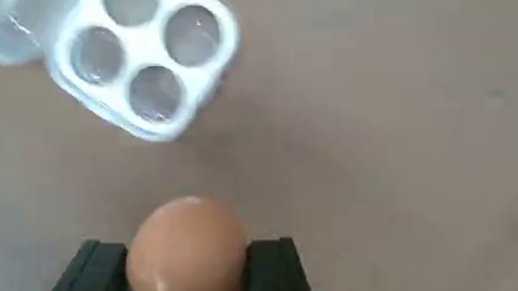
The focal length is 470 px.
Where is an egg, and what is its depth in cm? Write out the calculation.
Position in the image: (186, 254)
Edge pixels: (127, 269), (240, 279)
Size in pixels = √((240 − 127)² + (279 − 269)²) = 113 px
True size ≈ 3.1 cm
Depth = focal length × true size ÷ size in pixels = 470 × 3.1 ÷ 113 = 12.9 cm
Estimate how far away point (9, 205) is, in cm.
36.4
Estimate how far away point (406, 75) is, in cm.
32.7
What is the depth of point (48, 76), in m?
0.342
